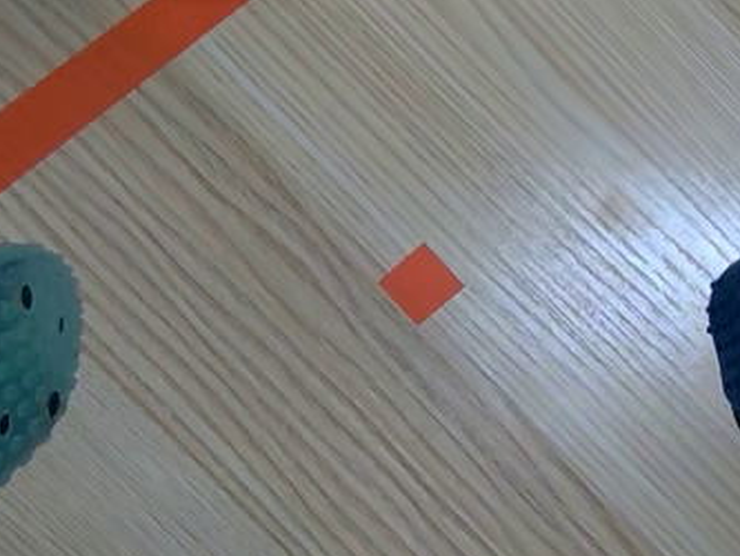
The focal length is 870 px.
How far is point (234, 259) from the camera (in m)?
0.266
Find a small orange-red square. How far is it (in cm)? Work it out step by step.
Pixel: (421, 285)
Opposite edges: (398, 263), (441, 306)
Size in the image = √((441 − 398)² + (306 − 263)²) = 61 px
Actual size ≈ 1.9 cm
Depth = focal length × actual size ÷ size in the image = 870 × 1.9 ÷ 61 = 27.1 cm
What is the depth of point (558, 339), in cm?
28.2
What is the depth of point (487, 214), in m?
0.285
